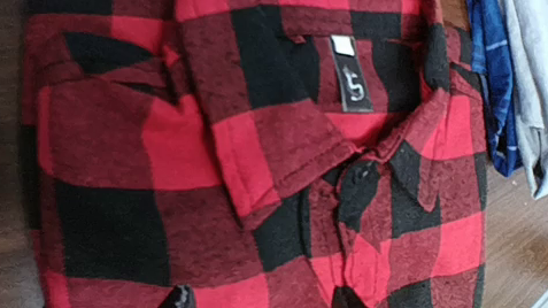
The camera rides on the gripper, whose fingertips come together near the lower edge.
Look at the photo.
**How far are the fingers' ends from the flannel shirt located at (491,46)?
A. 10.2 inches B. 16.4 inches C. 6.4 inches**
A.

